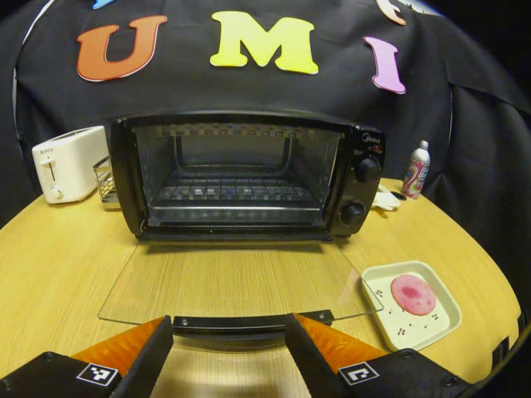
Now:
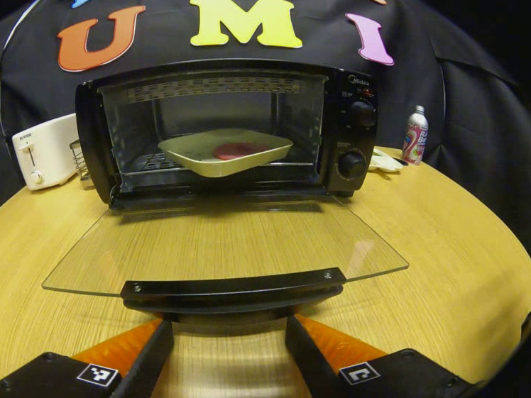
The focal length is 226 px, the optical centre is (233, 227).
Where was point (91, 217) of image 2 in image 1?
[117, 242]
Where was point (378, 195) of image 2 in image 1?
[373, 234]
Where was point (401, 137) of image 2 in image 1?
[403, 169]
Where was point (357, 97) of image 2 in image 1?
[367, 154]
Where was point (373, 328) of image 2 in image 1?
hidden
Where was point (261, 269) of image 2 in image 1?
[270, 304]
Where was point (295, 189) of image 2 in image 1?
[302, 233]
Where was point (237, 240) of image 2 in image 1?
[251, 277]
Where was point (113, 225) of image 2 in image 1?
[140, 254]
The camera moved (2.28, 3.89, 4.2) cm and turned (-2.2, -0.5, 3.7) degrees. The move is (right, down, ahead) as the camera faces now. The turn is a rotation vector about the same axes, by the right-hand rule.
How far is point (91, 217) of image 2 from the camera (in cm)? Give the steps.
Same point in image 1: (117, 242)
Lens distortion: too large to triangulate
Depth ~ 25.5 cm
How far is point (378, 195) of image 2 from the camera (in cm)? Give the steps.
Same point in image 1: (373, 234)
Lens distortion: too large to triangulate
Depth ~ 27.8 cm
